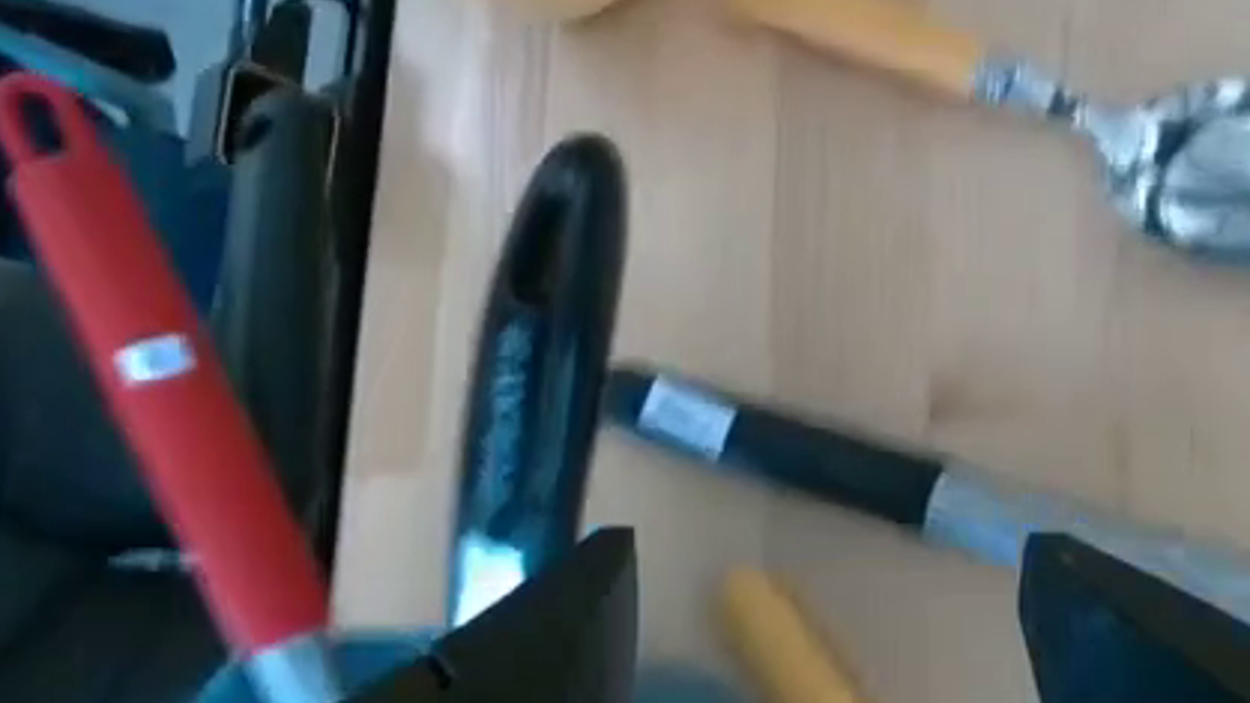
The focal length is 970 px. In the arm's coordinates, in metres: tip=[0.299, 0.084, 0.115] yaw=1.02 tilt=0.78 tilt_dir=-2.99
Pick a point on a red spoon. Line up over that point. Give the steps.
Red spoon: pixel (159, 417)
Spot straight below the gripper: (1112, 594)
Gap right in the picture ≈ -0.166 m
Gap up in the picture ≈ 0.038 m
Picture right, in the arm's axes = (cos(yaw), sin(yaw)) = (cos(1.02), sin(1.02)) = (0.523, 0.852)
Picture up, in the arm's axes = (-sin(yaw), cos(yaw)) = (-0.852, 0.523)
Move = gap right · picture right + gap up · picture up = -0.166 · (0.523, 0.852) + 0.038 · (-0.852, 0.523) = (-0.119, -0.122) m
New position = tip + move = (0.299, 0.084) + (-0.119, -0.122) = (0.180, -0.038) m
Distance to move = √((-0.119)² + (-0.122)²) = 0.170 m
Lined up before moving (within 0.02 m)? 0.170 ≥ 0.02, so no
